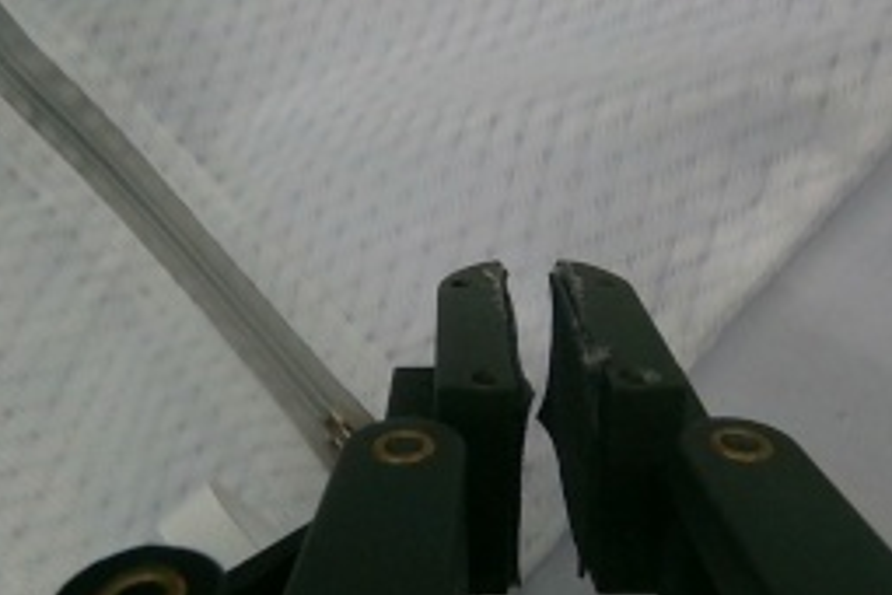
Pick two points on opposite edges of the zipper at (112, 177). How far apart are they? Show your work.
Real size ~ 1.3 cm
Edge pixels: (96, 192), (138, 155)
Apparent size = sqrt((138 - 96)**2 + (192 - 155)**2) = 56 px
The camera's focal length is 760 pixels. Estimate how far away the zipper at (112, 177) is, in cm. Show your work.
Depth = focal length * real size / apparent size = 760 * 1.3 / 56 = 17.6 cm
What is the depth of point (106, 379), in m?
0.16
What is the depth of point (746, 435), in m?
0.07
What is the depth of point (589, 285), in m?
0.09
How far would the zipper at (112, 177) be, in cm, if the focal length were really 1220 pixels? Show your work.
Depth = focal length * real size / apparent size = 1220 * 1.3 / 56 = 28.3 cm
